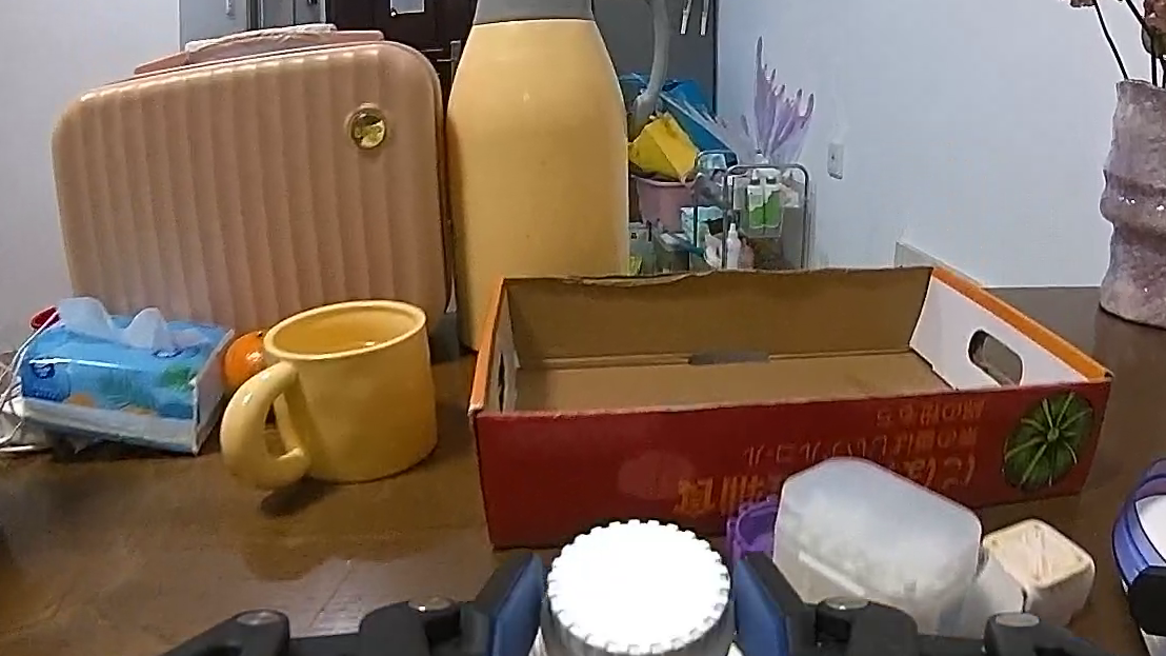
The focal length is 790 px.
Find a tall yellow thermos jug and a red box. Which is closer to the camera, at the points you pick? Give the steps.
Tall yellow thermos jug: at (536, 119), depth ≈ 52.3 cm
Red box: at (705, 428), depth ≈ 33.7 cm
Depths: 33.7 < 52.3
Answer: red box
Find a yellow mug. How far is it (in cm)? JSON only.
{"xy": [348, 380], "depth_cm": 38.7}
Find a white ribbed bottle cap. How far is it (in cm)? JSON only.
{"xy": [635, 622], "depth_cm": 13.8}
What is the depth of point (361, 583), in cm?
32.7
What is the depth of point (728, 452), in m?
0.344
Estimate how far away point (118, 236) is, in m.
0.475
